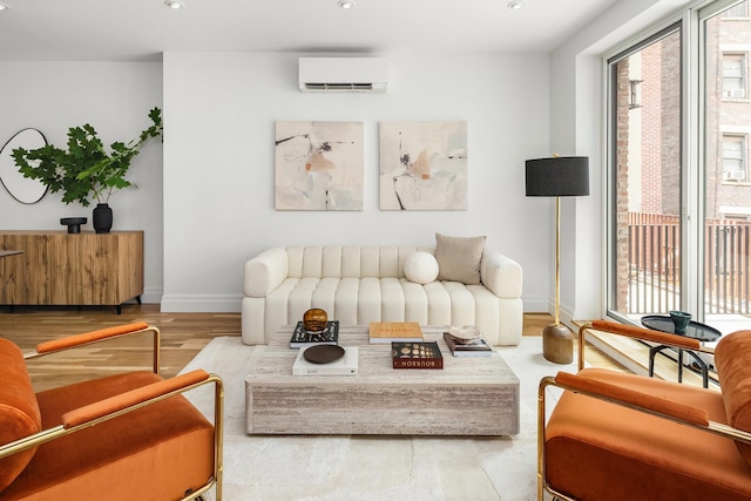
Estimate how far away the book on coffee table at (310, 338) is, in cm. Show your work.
Edge pixels: (291, 336), (338, 335)
Real size ~ 26.2 cm
Size in the image = sqrt((338 - 291)**2 + (336 - 335)**2) = 47 px
Focal length ~ 440 px
Depth = focal length * real size / size in the image = 440 * 26.2 / 47 = 245.3 cm
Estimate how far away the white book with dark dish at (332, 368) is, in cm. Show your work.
Edge pixels: (293, 362), (358, 361)
Real size ~ 30.3 cm
Size in the image = sqrt((358 - 293)**2 + (362 - 361)**2) = 65 px
Depth = focal length * real size / size in the image = 440 * 30.3 / 65 = 205.1 cm
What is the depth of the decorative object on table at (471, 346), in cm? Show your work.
Edge pixels: (445, 342), (492, 351)
Real size ~ 25.0 cm
Size in the image = sqrt((492 - 445)**2 + (351 - 342)**2) = 48 px
Depth = focal length * real size / size in the image = 440 * 25.0 / 48 = 229.2 cm
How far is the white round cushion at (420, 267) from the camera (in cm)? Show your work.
Edge pixels: (402, 267), (438, 267)
Real size ~ 31.6 cm
Size in the image = 438 - 402 = 36 px
Depth = focal length * real size / size in the image = 440 * 31.6 / 36 = 386.2 cm
